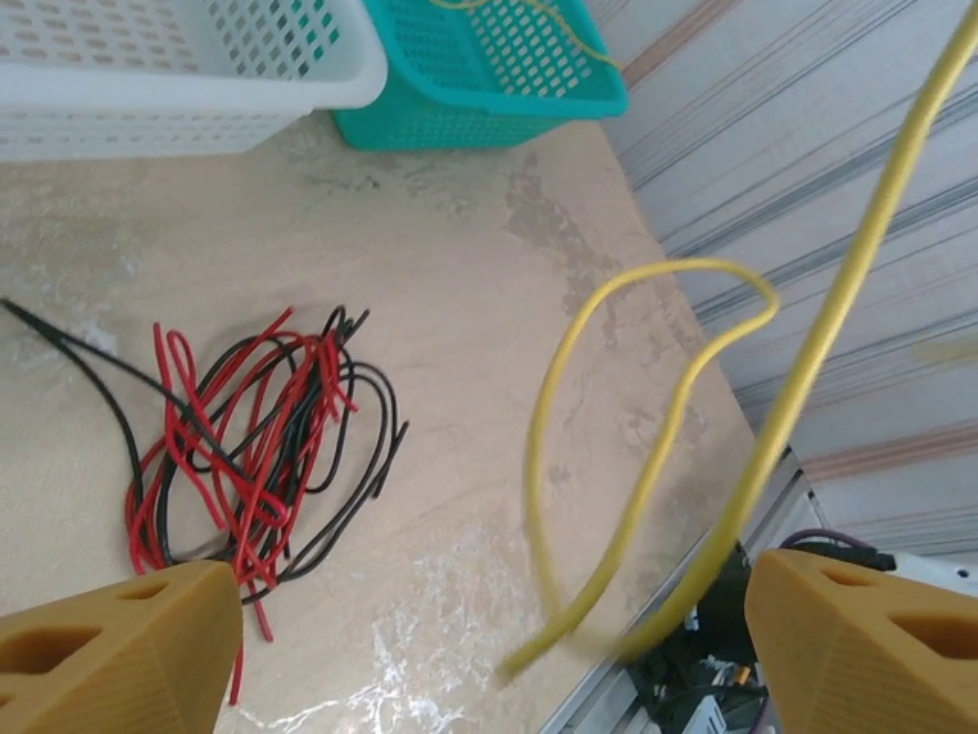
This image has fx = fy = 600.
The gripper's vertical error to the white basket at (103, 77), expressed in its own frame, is 7.1 cm up.
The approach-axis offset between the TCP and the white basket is 17.1 cm.
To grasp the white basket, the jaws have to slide left.
